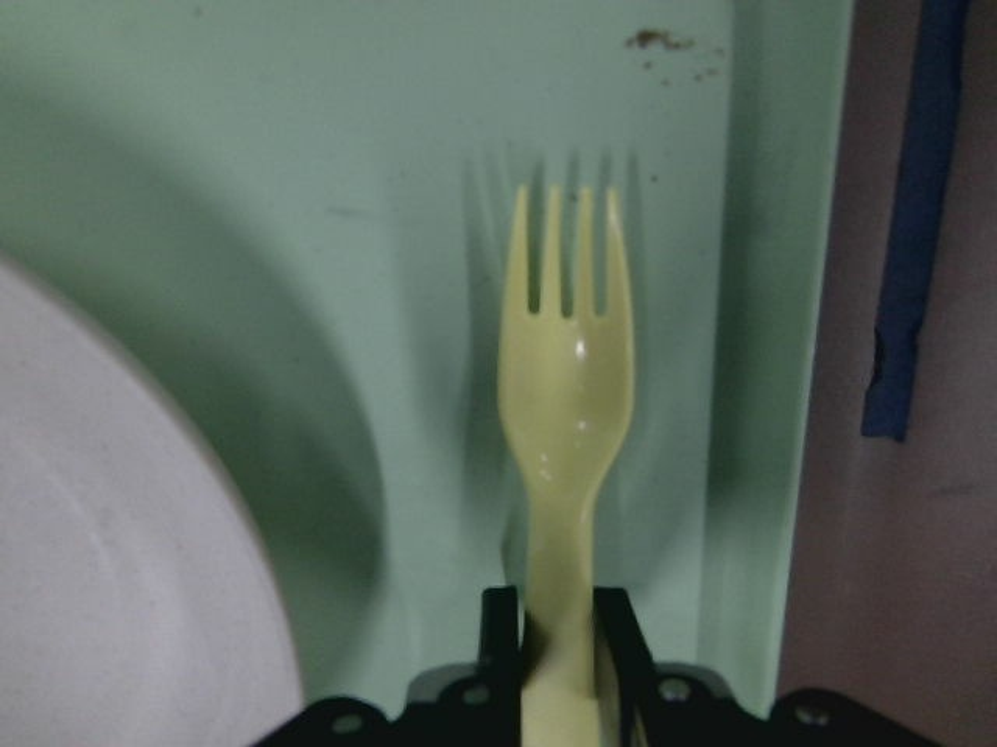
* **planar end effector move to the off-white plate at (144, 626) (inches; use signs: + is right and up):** -3.6, +0.1
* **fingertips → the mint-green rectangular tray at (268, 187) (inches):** 4.3
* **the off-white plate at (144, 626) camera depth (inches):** 6.2
